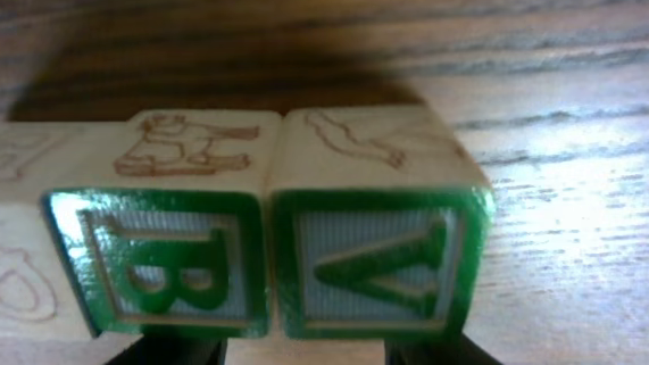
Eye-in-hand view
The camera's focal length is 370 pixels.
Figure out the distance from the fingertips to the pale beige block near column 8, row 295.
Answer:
about 6.1 centimeters
